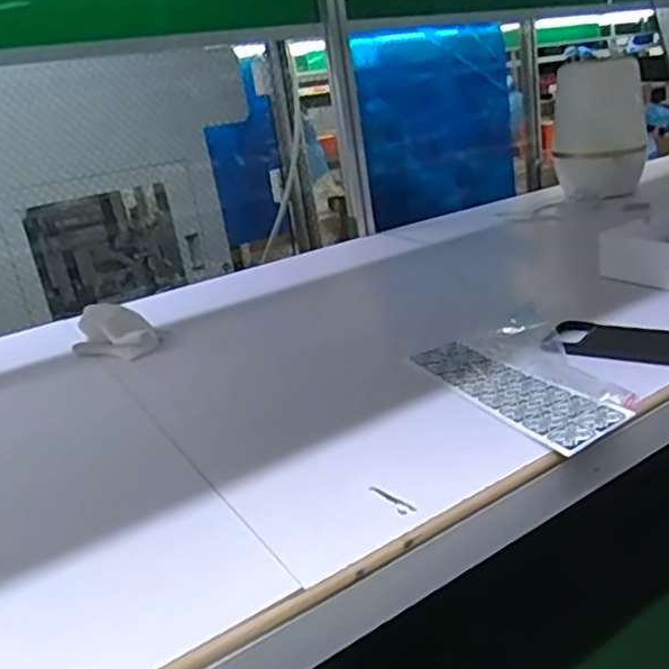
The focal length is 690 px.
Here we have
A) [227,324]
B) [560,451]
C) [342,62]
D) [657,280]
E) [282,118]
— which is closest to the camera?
[560,451]

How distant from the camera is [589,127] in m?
1.66

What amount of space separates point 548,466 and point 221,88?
6.118ft

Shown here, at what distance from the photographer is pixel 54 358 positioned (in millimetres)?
1085

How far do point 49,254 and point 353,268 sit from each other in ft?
4.37

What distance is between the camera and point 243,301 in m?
1.19

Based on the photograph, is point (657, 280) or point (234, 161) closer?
point (657, 280)

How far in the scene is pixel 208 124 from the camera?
87.51 inches

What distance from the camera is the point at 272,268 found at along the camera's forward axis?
1.35m

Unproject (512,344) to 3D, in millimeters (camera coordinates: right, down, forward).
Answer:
(218, 11, 828)

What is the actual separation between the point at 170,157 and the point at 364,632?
191.4 cm

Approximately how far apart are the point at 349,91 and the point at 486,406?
95.1 cm

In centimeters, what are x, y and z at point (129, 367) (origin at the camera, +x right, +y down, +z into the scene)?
(-28.4, 4.5, 101.8)

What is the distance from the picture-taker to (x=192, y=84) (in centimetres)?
215.0

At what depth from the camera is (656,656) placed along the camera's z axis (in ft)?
2.79

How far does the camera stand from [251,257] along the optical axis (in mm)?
2367

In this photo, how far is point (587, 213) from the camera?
1.50 meters

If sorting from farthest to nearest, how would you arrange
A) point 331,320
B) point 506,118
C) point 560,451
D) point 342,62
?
1. point 506,118
2. point 342,62
3. point 331,320
4. point 560,451

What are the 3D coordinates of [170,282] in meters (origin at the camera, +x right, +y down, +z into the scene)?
(-0.562, -0.184, 2.486)

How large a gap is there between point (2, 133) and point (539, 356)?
1750 millimetres

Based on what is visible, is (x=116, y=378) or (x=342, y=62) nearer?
(x=116, y=378)

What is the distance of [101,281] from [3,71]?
0.74 meters

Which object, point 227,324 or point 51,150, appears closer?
point 227,324
